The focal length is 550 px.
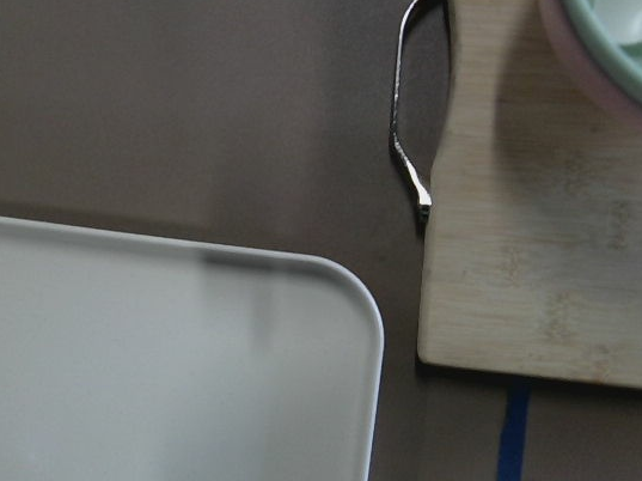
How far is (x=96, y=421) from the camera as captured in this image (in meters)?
0.252

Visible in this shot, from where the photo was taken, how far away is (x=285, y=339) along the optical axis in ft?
0.798

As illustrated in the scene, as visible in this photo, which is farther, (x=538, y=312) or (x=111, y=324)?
(x=111, y=324)

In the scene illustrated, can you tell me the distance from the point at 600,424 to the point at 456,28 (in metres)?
0.171

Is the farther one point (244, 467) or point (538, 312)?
point (244, 467)

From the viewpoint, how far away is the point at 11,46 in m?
0.257

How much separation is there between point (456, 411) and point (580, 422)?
0.049 meters

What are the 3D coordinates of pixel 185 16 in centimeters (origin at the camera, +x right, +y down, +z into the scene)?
(-6.1, -10.2, 24.8)

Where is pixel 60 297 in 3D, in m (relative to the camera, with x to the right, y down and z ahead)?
(-0.121, 0.026, 0.254)

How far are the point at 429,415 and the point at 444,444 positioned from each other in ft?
0.043

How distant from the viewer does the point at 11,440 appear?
257mm

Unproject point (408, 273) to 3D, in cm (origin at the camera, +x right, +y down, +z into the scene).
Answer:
(3.7, 1.4, 23.7)

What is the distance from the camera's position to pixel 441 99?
23.5cm

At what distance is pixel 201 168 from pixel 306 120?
0.052 m

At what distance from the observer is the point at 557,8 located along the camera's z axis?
0.165m

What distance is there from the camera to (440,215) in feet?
0.737

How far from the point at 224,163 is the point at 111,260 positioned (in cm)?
6.9

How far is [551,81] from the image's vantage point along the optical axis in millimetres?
219

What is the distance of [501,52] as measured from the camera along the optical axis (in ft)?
0.727

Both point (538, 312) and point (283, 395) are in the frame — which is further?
point (283, 395)
